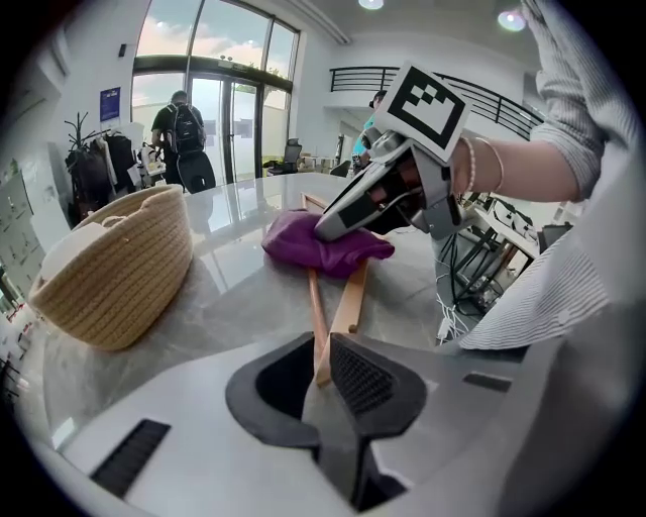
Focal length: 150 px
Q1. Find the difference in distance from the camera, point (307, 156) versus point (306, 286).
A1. 3627 millimeters

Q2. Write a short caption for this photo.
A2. Two grippers work with a hanger and some fabric over a shiny table beside a woven basket.

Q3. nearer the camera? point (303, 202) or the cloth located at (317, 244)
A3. The cloth located at (317, 244)

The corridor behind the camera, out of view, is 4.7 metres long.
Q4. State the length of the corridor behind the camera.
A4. The corridor behind the camera is 4.7 metres long.

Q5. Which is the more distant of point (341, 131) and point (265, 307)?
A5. Point (341, 131)

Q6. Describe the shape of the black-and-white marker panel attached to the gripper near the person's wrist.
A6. The marker panel is square.

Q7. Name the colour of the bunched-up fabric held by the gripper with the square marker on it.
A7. Purple

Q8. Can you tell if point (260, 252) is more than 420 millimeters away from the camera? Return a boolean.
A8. False

